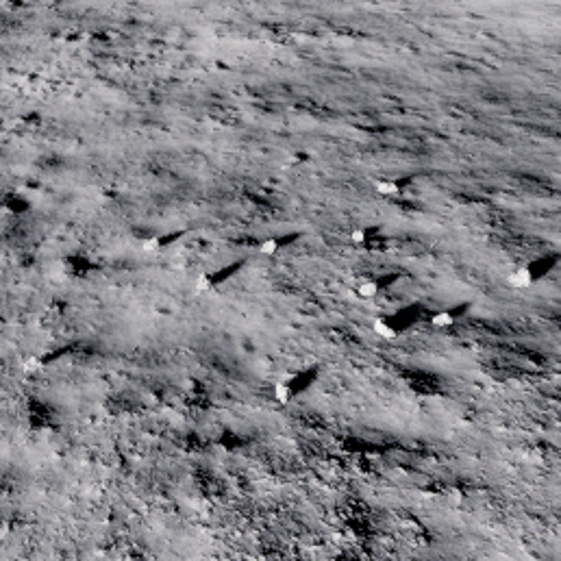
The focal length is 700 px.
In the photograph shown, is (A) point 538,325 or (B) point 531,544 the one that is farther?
(A) point 538,325

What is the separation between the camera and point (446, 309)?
8105mm

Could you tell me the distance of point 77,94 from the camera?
60.2 feet

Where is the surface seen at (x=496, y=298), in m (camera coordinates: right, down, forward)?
(2.61, 0.24, 8.09)

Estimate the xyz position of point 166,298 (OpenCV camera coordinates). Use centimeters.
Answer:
(-143, 31, 956)

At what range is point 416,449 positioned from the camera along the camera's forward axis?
20.6 ft

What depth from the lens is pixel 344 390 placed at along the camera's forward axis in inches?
284

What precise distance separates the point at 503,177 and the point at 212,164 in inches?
208

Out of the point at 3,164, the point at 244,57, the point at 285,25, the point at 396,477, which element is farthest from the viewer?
the point at 285,25

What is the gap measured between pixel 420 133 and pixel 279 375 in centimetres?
689

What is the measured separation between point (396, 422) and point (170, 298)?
4015 millimetres

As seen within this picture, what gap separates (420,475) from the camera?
19.7 ft

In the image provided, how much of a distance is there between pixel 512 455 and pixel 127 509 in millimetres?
3557

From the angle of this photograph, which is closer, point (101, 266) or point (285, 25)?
point (101, 266)

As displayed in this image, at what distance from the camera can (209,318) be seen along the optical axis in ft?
29.4

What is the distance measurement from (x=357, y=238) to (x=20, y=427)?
16.1ft

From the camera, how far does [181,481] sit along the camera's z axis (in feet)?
21.6

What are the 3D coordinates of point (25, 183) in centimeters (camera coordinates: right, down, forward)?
(-455, -164, 1405)

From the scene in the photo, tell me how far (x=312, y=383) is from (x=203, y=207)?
5118 mm

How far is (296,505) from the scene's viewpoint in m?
6.01

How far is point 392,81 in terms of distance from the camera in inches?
615

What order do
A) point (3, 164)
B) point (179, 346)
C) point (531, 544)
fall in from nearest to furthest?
point (531, 544) < point (179, 346) < point (3, 164)
